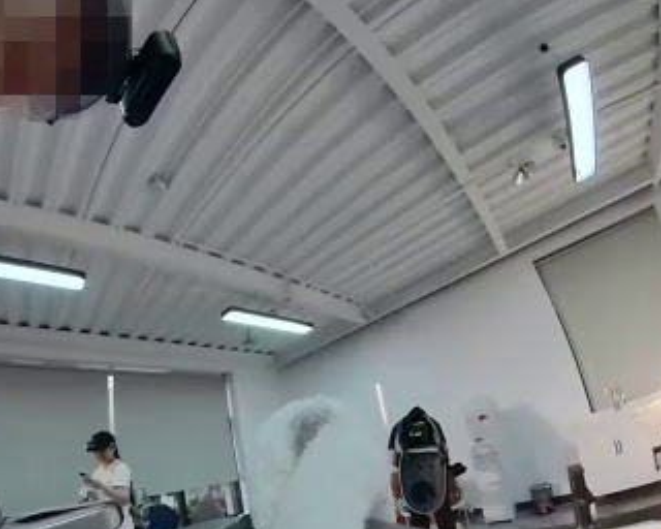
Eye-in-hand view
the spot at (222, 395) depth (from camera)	4.32 metres
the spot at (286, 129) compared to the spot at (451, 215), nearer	the spot at (286, 129)
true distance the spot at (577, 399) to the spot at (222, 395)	4.68 metres
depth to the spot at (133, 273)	2.60 metres
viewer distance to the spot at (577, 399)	2.60 metres
